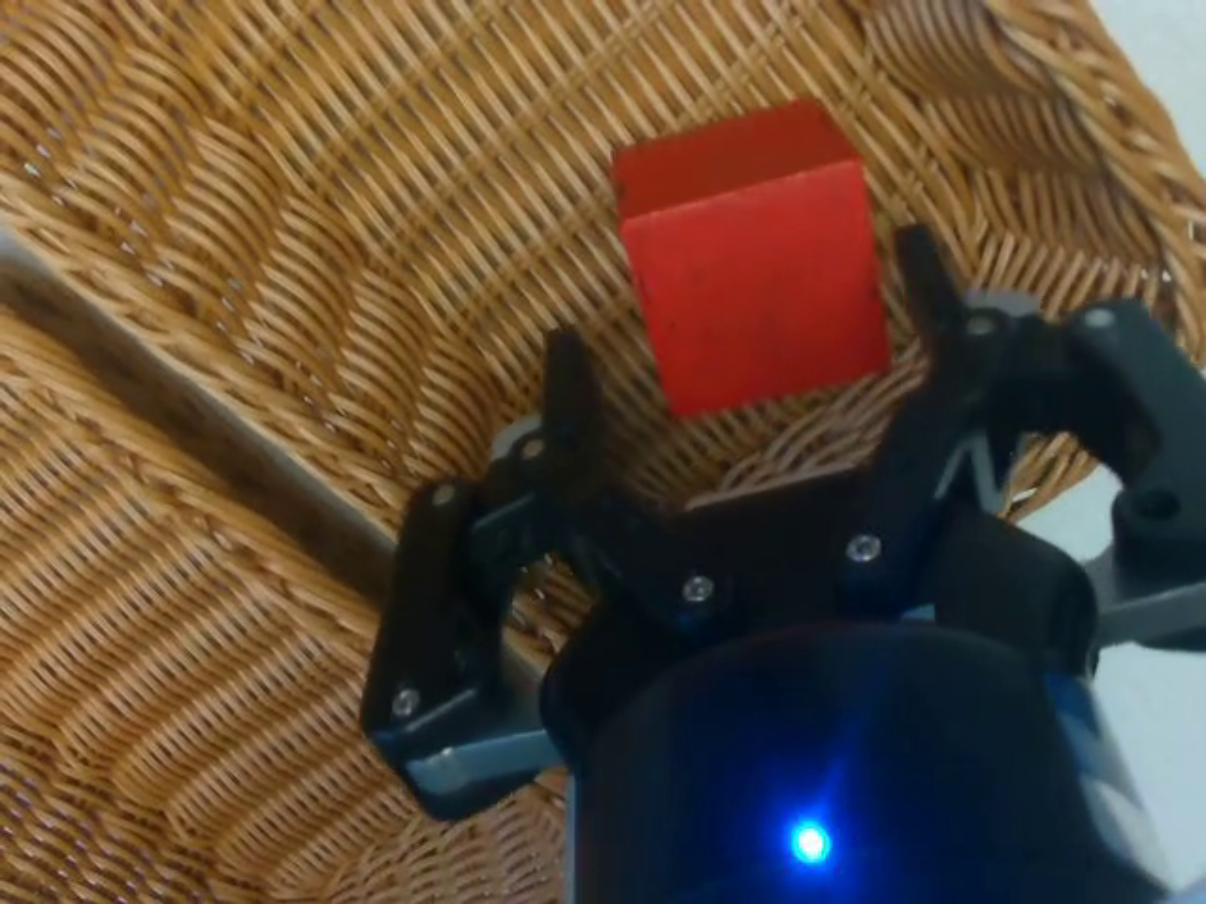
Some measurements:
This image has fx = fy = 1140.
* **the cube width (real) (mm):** 50
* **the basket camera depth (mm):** 266
